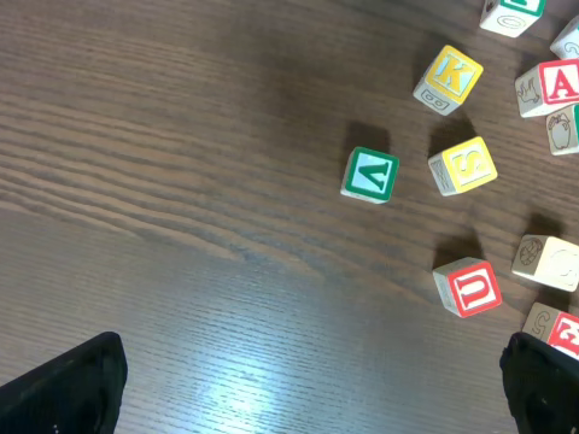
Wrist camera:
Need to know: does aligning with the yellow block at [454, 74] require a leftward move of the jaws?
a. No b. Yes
a
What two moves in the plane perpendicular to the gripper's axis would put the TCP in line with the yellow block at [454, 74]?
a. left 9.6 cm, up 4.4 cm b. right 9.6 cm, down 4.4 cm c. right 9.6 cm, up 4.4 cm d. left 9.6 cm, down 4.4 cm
c
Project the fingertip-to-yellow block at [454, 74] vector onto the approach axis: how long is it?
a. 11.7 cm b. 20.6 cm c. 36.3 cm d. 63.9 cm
b
